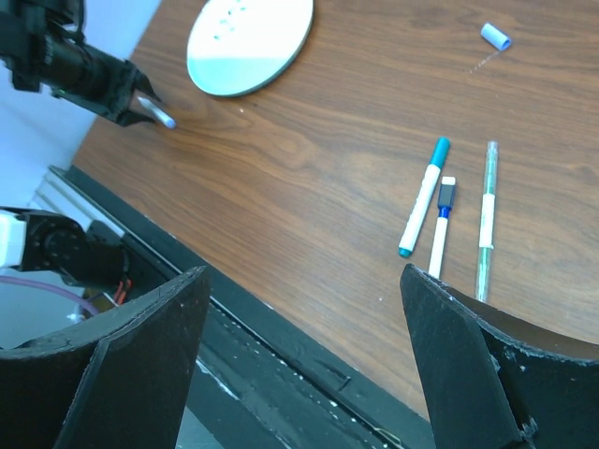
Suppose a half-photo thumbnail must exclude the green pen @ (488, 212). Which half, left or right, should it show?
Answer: left
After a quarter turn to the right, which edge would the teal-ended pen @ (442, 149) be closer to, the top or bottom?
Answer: bottom
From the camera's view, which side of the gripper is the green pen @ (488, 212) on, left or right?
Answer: right
